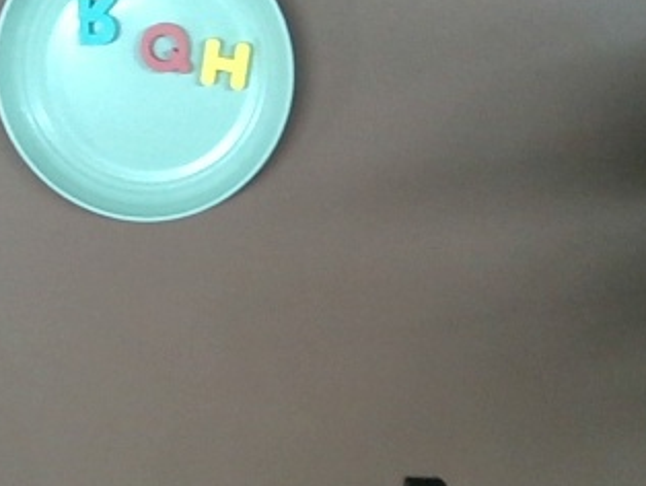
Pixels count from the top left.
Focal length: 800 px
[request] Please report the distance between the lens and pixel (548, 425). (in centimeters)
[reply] ~65.6 centimeters
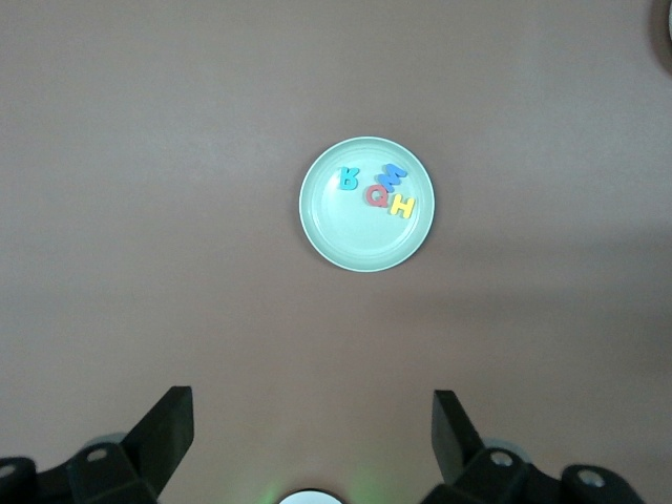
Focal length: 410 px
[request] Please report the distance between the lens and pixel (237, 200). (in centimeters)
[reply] ~63.4 centimeters
